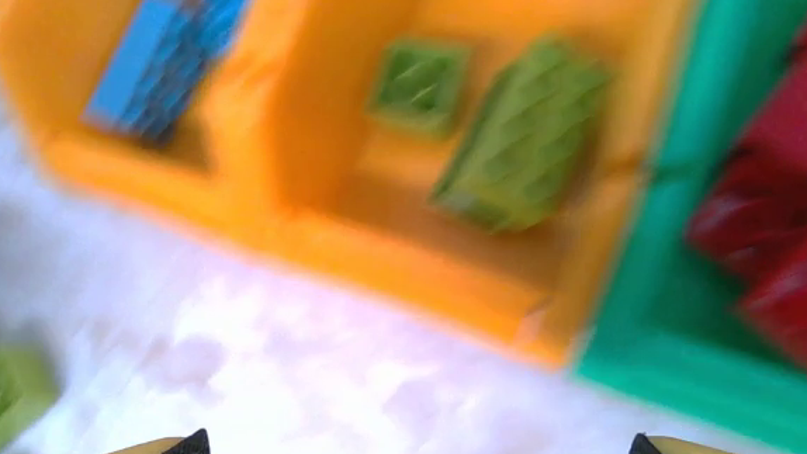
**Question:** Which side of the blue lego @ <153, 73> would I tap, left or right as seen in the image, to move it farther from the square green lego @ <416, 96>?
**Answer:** right

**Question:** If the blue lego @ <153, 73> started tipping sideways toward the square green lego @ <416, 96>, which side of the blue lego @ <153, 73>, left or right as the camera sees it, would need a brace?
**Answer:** right

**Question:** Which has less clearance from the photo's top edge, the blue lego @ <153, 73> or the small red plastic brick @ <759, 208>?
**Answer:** the blue lego

